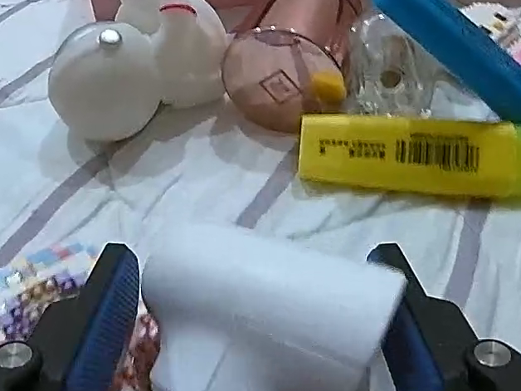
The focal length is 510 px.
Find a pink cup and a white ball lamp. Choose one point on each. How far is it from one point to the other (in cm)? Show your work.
Pink cup: at (284, 59), depth ~ 17.3 cm
White ball lamp: at (102, 84), depth ~ 16.8 cm
Difference across the image ~ 6.2 cm
Depth difference = 17.3 - 16.8 = 0.5 cm
Straight-line distance = sqrt(difference across the image**2 + depth difference**2) = sqrt(6.2**2 + 0.5**2) = 6.2 cm
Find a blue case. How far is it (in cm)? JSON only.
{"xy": [467, 51], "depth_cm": 15.2}
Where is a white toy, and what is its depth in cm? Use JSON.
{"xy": [177, 42], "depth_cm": 17.9}
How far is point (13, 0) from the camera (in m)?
0.28
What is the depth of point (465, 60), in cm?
15.4
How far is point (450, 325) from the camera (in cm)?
8.3
